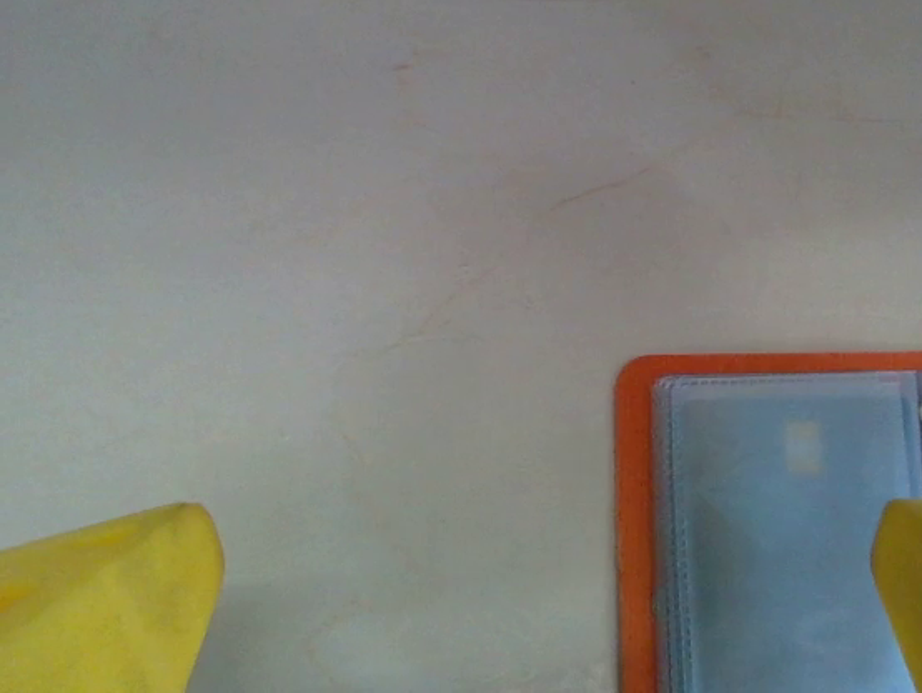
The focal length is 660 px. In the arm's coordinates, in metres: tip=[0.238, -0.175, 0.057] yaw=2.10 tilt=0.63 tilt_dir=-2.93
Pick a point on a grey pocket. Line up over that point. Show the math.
Grey pocket: at (784, 527)
Going straight down, the gripper lands at: (499, 491)
Gap right in the image: about 0.059 m
Gap up in the image: about -0.009 m
Image right, in the arm's axes = (cos(yaw), sin(yaw)) = (cos(2.10), sin(2.10)) = (-0.505, 0.863)
Image up, in the arm's axes = (-sin(yaw), cos(yaw)) = (-0.863, -0.505)
Move = gap right * image right + gap up * image up = 0.059 * (-0.505, 0.863) + (-0.009) * (-0.863, -0.505) = (-0.022, 0.055) m
Target = tip + move = (0.238, -0.175) + (-0.022, 0.055) = (0.216, -0.120) m
Length of the move = sqrt((-0.022)^2 + 0.055^2) = 0.059 m
Lined up already (within 0.02 m)? 0.059 >= 0.02, so no
